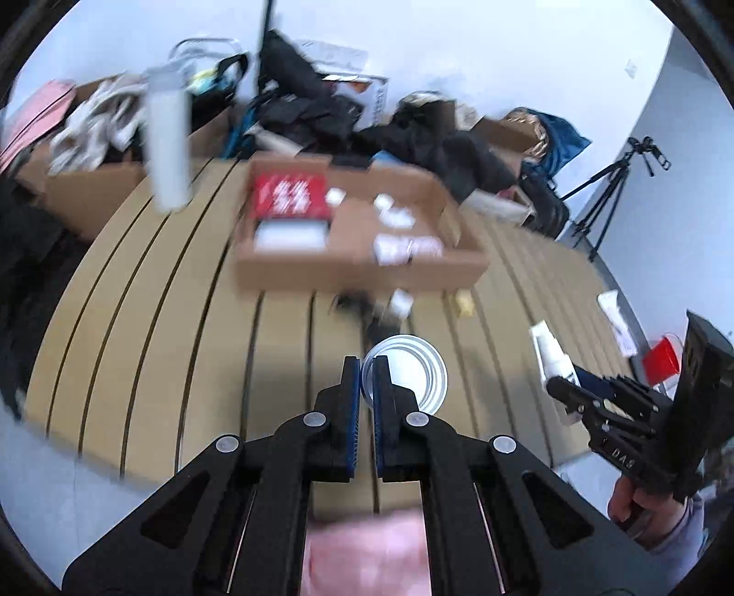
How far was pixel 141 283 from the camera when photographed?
0.260 m

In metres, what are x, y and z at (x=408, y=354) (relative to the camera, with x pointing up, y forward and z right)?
(-0.030, 0.133, 0.021)

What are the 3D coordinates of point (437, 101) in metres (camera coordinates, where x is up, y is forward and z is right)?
(0.564, 0.678, 0.217)

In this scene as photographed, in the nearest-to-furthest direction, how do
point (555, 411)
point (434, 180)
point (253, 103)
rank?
point (555, 411)
point (434, 180)
point (253, 103)

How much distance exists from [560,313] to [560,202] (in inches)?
24.57

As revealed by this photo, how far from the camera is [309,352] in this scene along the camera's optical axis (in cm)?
27.6

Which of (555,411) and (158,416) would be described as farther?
(555,411)

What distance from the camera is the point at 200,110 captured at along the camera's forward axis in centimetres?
48.2

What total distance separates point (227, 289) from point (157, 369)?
12.2 centimetres

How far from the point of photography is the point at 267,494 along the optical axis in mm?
45

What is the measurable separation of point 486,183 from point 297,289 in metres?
0.506

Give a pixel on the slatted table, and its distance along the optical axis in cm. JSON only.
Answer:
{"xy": [183, 330], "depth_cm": 24.7}

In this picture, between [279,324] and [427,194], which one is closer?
[279,324]

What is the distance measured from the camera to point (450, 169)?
0.555 metres

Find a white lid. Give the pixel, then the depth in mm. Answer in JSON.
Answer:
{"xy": [406, 374], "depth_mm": 128}

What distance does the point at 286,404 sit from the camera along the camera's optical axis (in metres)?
0.236

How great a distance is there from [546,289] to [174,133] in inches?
26.56

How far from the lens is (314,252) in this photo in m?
0.267

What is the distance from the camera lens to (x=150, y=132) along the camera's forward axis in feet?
0.780
